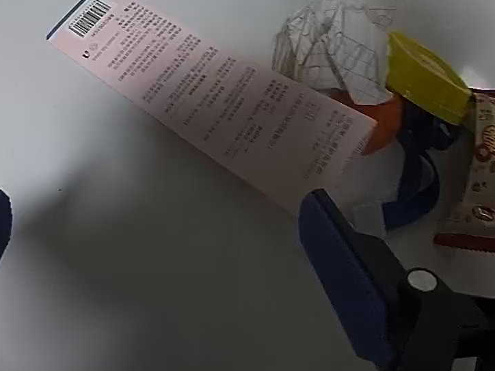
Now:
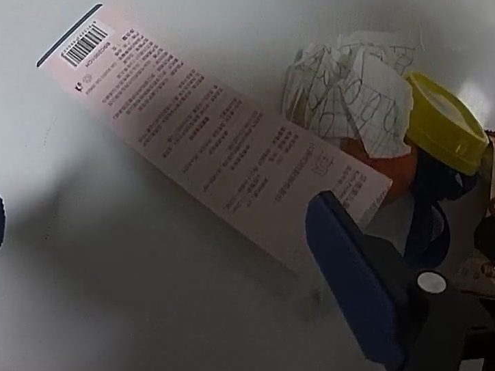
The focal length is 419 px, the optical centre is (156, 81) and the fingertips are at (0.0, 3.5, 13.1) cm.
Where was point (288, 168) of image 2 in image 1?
[280, 116]
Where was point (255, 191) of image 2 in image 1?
[251, 138]
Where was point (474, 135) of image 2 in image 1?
[456, 86]
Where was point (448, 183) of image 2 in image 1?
[435, 133]
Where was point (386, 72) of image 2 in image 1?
[365, 25]
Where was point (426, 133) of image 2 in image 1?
[410, 85]
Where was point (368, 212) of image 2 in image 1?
[355, 149]
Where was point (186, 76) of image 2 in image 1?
[184, 40]
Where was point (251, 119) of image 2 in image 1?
[244, 74]
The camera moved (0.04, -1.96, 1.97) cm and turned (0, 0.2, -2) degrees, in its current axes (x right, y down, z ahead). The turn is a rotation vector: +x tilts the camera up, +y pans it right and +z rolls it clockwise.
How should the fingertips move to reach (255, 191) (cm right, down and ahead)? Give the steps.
In image 1: (251, 138)
Lens distortion: small
Without the rotation = (251, 138) rotated by (0, -0.2, 2) degrees = (247, 141)
Parallax in y = 141 - 191 = -50 px
Pixels from centre = 141 - 81 = 60 px
Depth = (focal length * move down - pixels from centre * move ahead) / parallax = (419 * (-1.96) - 60 * 1.97) / (-50) = (-821.24 - 118.2) / (-50) = -939.44 / (-50) = 18.8 cm
Right of the camera ≈ 4.6 cm
Down from the camera ≈ 5.2 cm
Offset = (right, down, depth) - fingertips = (4.6, 5.2, 18.8) - (0.0, 3.5, 13.1) = (4.6, 1.7, 5.7) cm
Between the fingers? no
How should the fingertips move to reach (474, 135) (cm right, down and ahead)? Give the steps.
In image 1: (456, 86)
Lens distortion: too large to triangulate
Depth by eye ≈ 16.7 cm
Right of the camera ≈ 16.2 cm
Down from the camera ≈ 2.8 cm
Offset = (right, down, depth) - fingertips = (16.2, 2.8, 16.7) - (0.0, 3.5, 13.1) = (16.2, -0.7, 3.6) cm
Between the fingers? no
